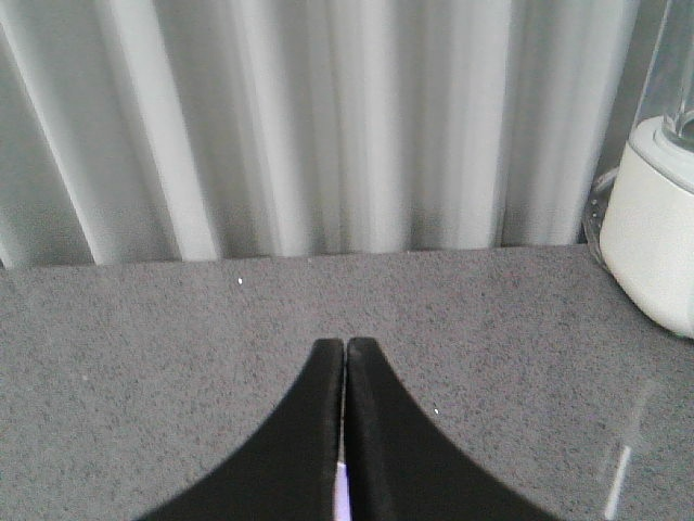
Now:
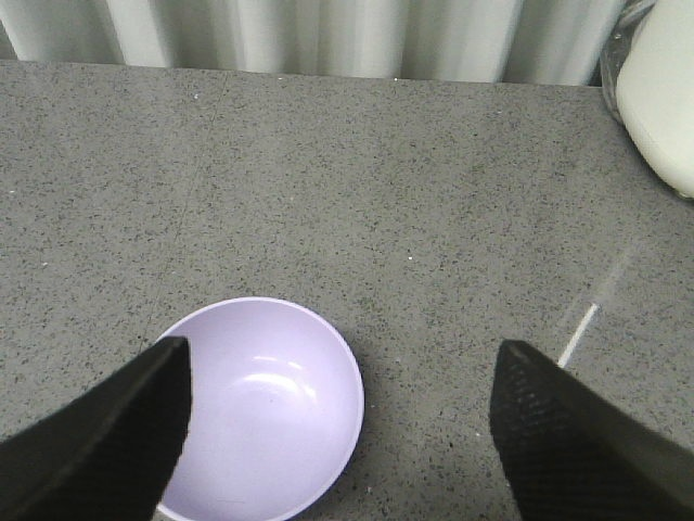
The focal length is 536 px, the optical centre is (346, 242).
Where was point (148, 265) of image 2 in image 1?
[202, 435]
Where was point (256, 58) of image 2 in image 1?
[290, 243]
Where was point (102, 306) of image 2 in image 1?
[163, 476]
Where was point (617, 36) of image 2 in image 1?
[594, 201]
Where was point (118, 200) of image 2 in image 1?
[176, 377]
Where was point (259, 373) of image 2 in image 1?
out of view
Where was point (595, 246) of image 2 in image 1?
[605, 388]
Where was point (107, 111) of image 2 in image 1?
[166, 300]
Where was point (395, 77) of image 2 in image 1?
[407, 250]
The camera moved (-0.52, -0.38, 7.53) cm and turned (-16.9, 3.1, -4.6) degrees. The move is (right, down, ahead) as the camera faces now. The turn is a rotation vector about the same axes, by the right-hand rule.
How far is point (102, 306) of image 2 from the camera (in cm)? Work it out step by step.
In image 1: (163, 476)
Lens distortion: small
Without the rotation = (163, 476) rotated by (16.9, -3.1, 4.6) degrees = (134, 292)
Disparity in x = 134 - 102 = 32 px
Pixels from centre = 134 - 346 = -212 px
Depth = (focal length · move right - pixels from centre · move ahead) / disparity = (536 · (-0.52) - (-212) · 7.53) / 32 = (-278.72 - (-1596.36)) / 32 = 1317.64 / 32 = 41.2 cm
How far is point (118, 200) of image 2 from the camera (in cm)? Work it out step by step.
In image 1: (176, 377)
Lens distortion: small
Without the rotation = (176, 377) rotated by (16.9, -3.1, 4.6) degrees = (144, 202)
Disparity in x = 144 - 118 = 26 px
Pixels from centre = 144 - 346 = -202 px
Depth = (focal length · move right - pixels from centre · move ahead) / disparity = (536 · (-0.52) - (-202) · 7.53) / 26 = (-278.72 - (-1521.06)) / 26 = 1242.34 / 26 = 47.8 cm
